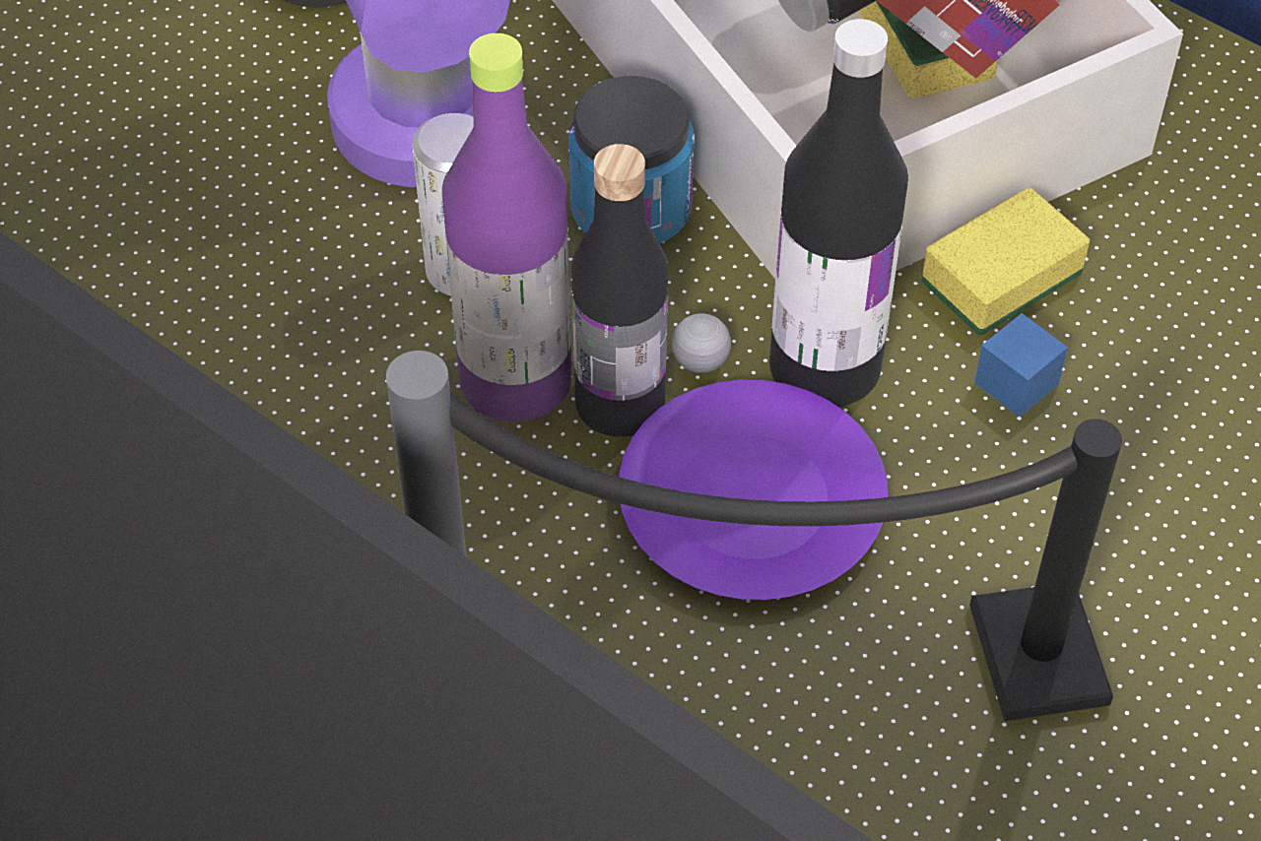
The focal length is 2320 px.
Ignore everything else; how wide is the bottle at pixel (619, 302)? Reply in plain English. 0.06 m or so.
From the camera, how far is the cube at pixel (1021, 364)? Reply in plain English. The cube at pixel (1021, 364) sits about 1.52 m away.
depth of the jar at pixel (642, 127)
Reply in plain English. Maybe 1.57 m.
